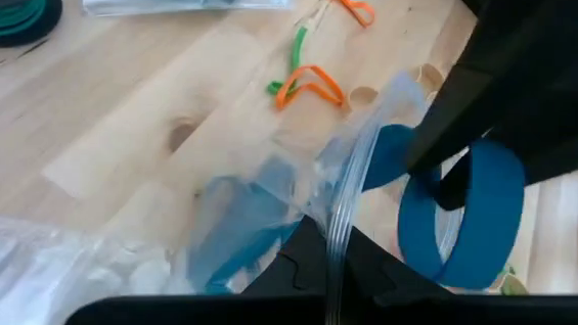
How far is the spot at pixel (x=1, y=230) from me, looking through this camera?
16.6 centimetres
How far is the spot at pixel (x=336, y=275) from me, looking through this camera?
8.0 centimetres
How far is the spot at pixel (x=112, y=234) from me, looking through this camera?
18.8 centimetres
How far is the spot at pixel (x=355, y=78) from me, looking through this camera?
32.0 centimetres
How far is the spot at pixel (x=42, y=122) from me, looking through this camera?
19.2 centimetres
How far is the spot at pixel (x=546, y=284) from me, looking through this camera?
35.6 centimetres
